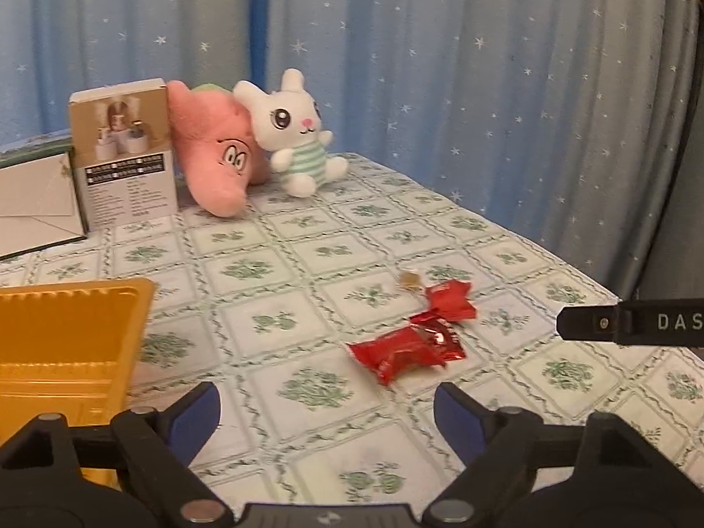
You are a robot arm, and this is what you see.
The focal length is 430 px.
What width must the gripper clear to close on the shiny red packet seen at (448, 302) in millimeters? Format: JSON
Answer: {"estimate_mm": 35}
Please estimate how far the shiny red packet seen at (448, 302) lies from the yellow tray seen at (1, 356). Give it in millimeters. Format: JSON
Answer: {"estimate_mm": 415}
